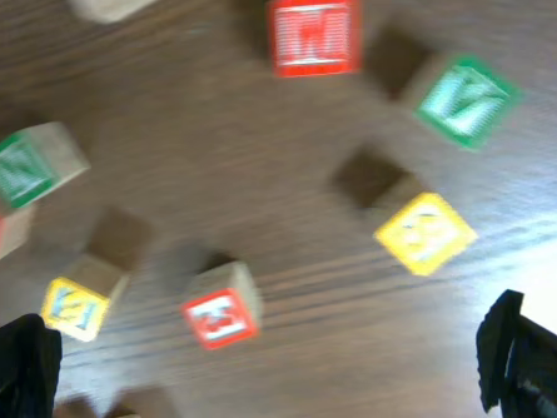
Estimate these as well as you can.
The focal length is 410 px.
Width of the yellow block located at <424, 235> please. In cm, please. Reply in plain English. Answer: The span of the yellow block located at <424, 235> from edge to edge is 3.3 cm.
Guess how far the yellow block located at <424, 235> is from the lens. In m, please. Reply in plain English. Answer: The range from the camera to the yellow block located at <424, 235> is 0.184 m.
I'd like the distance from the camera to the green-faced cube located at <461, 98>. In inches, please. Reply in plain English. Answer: From the viewpoint of this photo, the green-faced cube located at <461, 98> is 6.5 in away.
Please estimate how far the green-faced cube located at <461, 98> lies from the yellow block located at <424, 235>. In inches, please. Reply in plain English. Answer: The 3D distance between the green-faced cube located at <461, 98> and the yellow block located at <424, 235> comes to 2.4 in.
